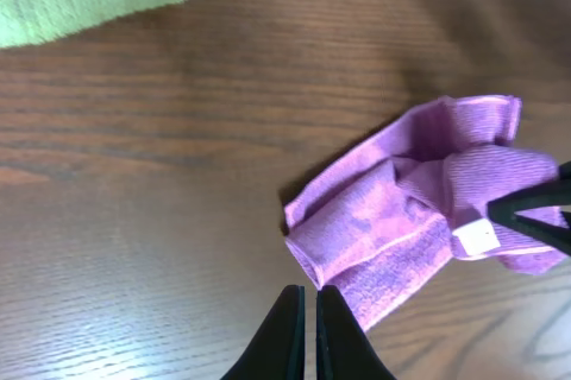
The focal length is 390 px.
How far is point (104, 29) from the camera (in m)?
0.273
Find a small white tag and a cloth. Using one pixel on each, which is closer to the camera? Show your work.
Small white tag: at (477, 238), depth ~ 25.2 cm
Cloth: at (408, 188), depth ~ 29.1 cm
Compare the depths: 25.2 < 29.1
Closer: small white tag
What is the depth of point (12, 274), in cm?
24.2
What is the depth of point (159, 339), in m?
0.267
